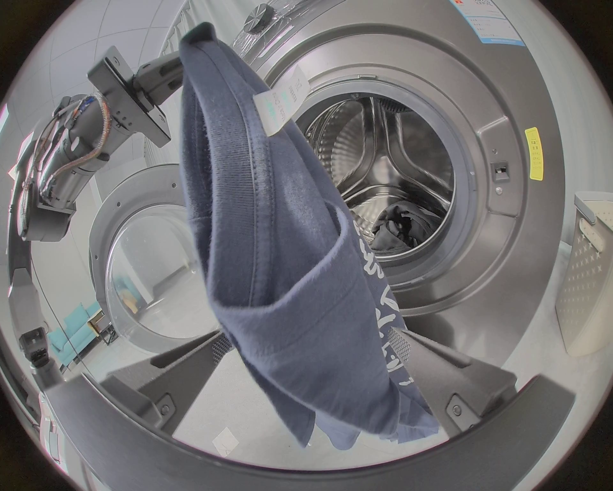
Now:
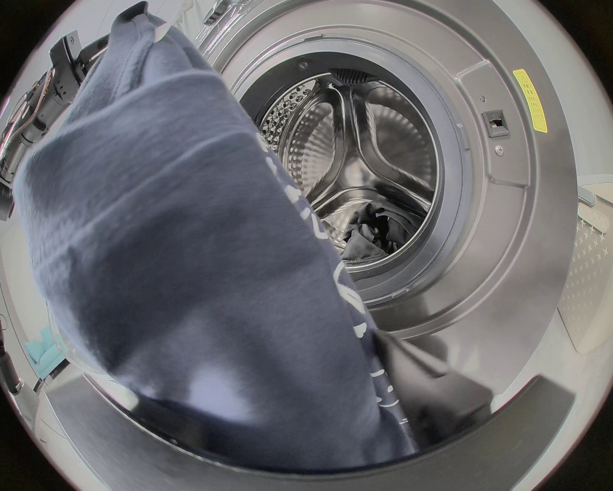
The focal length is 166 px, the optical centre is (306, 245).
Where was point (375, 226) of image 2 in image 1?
[399, 222]
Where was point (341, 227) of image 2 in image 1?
[370, 218]
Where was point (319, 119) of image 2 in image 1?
[349, 114]
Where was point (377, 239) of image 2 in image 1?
[400, 234]
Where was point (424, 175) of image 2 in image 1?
[444, 176]
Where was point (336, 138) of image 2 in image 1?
[366, 138]
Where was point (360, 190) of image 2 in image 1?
[386, 187]
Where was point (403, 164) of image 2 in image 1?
[426, 164]
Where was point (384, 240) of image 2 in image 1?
[406, 235]
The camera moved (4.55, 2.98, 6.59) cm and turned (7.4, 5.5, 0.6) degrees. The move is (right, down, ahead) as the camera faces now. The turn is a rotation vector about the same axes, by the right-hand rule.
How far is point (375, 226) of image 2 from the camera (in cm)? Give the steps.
Match in image 1: (399, 222)
Lens distortion: too large to triangulate
Depth ≈ 29.1 cm
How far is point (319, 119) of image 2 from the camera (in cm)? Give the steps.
Match in image 1: (349, 114)
Lens distortion: too large to triangulate
Depth ≈ 39.3 cm
